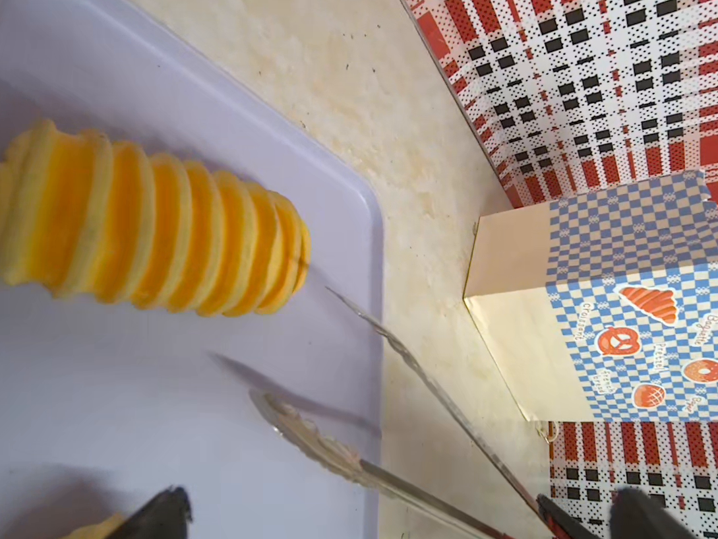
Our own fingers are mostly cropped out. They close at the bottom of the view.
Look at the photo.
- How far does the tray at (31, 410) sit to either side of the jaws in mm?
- left: 136 mm
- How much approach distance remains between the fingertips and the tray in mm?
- around 66 mm
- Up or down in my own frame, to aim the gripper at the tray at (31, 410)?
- down
